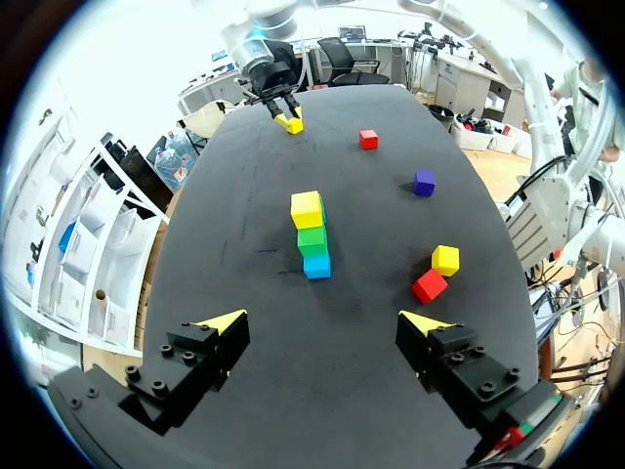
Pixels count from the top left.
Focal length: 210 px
1. How far is it from the point at x=276, y=297 over to the point at x=479, y=286? Report lengths in cm. No need to be exact. Tell me briefly.
The straight-line distance between the point at x=276, y=297 and the point at x=479, y=286 is 29 cm.
2. Would you say the point at x=468, y=130 lies more than 60 cm from where the camera is? Reply YES or NO.
YES
3. What's the distance from my viewpoint to the point at x=374, y=238? Report lengths in cm. No need to be exact. Tell me briefly.
Looking through the camera, the point at x=374, y=238 is about 29 cm away.
4. Next: depth of the point at x=202, y=191 minus depth of the point at x=439, y=312. Report lengths in cm. No need to be exact. Tell me briefly.
The front-to-back separation from the point at x=439, y=312 back to the point at x=202, y=191 is 18 cm.
5. How far is it from the point at x=439, y=312 over to the point at x=416, y=124? Report lengths in cm. No need to be exact. Tell me briefly.
Between the point at x=439, y=312 and the point at x=416, y=124, the distance is 44 cm.
6. Give the depth of the point at x=479, y=286 relative to the camera. Report lengths in cm. No need to be exact. Tell me briefly.
In this image, the depth of the point at x=479, y=286 is roughly 22 cm.
7. How far off is the point at x=276, y=297 from whoever took this picture? Report lengths in cm. No need to be exact. Tell me briefly.
Looking through the camera, the point at x=276, y=297 is about 27 cm away.
8. Tell me the distance from the viewpoint to the point at x=416, y=124. Report lengths in cm. No need to be exact. Tell me briefly.
Seen from the camera, the point at x=416, y=124 lies at a depth of 42 cm.
